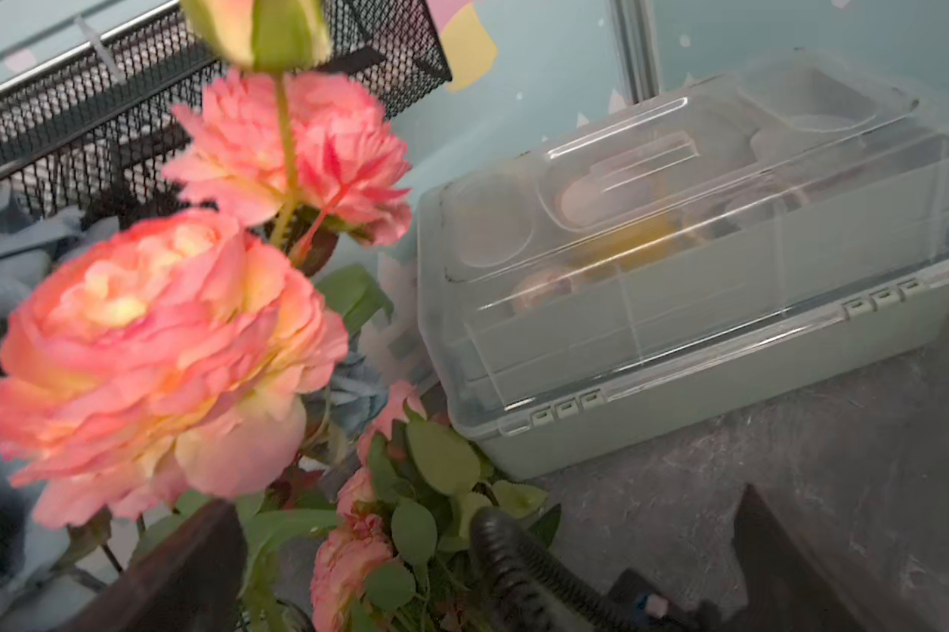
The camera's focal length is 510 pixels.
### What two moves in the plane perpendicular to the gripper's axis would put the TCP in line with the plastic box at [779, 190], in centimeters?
19.4cm right, 3.4cm down.

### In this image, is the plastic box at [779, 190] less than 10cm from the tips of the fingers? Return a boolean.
False

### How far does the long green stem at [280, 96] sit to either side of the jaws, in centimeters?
5.4cm left.

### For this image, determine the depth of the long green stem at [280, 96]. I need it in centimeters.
13.2cm.

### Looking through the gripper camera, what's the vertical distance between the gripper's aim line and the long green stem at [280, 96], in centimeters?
6.1cm up.

